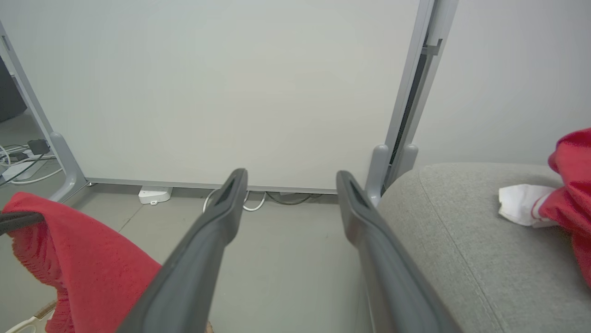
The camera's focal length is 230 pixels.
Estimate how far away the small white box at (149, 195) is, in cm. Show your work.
Real size ≈ 10.2 cm
Opposite edges: (138, 195), (170, 196)
Size in pixels = √((170 − 138)² + (196 − 195)²) = 32 px
Depth = focal length × real size ÷ size in pixels = 230 × 10.2 ÷ 32 = 73.3 cm
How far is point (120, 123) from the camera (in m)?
0.61
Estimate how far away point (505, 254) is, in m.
0.20
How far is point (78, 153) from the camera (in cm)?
67.2
